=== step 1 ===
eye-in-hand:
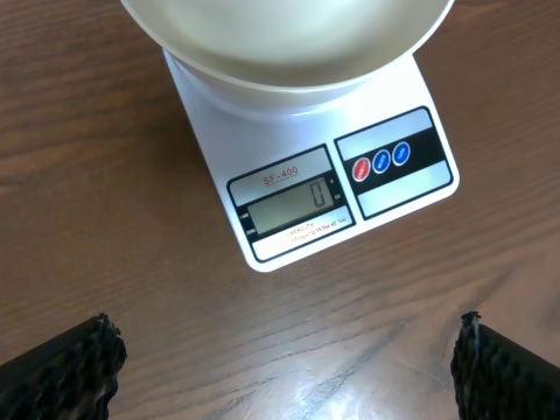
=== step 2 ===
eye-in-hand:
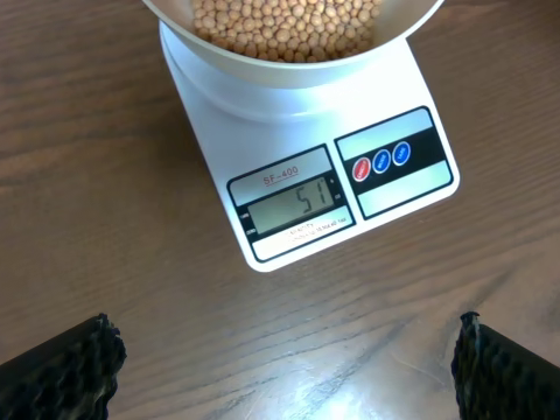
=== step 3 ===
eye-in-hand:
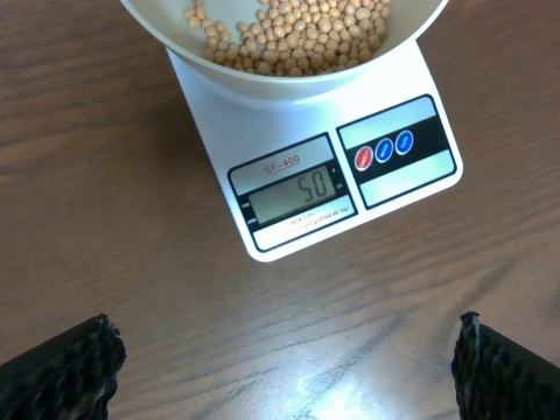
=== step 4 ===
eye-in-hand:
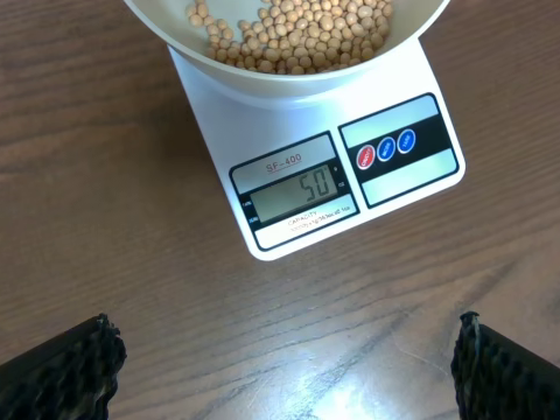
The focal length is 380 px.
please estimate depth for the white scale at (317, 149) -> Approximately 23.8cm.
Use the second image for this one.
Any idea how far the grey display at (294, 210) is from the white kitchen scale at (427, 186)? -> About 9.0cm apart.
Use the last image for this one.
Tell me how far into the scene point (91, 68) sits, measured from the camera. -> Estimated at 25.6cm.
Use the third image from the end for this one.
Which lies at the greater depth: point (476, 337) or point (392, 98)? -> Point (392, 98) is more distant.
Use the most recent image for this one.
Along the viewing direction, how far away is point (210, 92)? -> I'd say 23.5cm.
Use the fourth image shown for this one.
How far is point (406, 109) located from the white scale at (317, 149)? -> My estimate is 6.4cm.
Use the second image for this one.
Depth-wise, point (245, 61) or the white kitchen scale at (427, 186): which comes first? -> Point (245, 61) is nearer.
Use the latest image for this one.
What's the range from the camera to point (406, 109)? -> That's 24.2cm.
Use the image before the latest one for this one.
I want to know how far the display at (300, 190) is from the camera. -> It's 23.8cm away.
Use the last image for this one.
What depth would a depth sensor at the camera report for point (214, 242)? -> Somewhere near 25.1cm.
